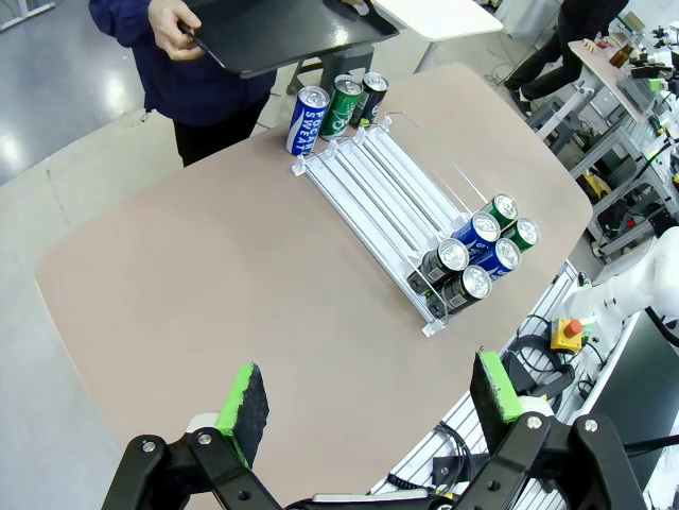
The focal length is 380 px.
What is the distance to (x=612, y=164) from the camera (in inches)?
88.02

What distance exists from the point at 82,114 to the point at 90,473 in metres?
1.66

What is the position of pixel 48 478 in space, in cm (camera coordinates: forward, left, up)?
(94.9, 106.8, -80.6)

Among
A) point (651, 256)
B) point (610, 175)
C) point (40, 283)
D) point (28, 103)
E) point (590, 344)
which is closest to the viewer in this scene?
point (40, 283)

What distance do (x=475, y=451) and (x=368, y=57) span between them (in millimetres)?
1667

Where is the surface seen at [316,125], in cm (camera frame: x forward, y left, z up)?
(63.0, 3.6, 22.9)

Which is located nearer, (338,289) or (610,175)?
(338,289)

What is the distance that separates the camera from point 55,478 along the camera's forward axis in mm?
961

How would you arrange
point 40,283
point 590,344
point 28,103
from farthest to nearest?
1. point 28,103
2. point 590,344
3. point 40,283

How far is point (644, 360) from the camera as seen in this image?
2.854 ft

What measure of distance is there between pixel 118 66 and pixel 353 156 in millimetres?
1864

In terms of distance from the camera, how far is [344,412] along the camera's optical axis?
21.14 inches

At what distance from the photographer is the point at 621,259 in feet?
6.36

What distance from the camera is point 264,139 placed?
0.69 meters

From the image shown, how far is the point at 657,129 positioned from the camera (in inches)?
69.96

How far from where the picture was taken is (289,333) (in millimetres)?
562

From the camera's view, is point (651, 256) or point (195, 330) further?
point (651, 256)

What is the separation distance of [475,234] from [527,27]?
12.558ft

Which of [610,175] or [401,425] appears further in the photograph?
[610,175]

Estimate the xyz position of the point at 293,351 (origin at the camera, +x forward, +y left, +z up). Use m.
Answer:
(0.554, 0.065, -0.134)

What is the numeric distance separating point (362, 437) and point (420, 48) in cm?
273.4

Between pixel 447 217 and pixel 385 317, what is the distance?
0.25m

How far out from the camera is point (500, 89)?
256.5cm
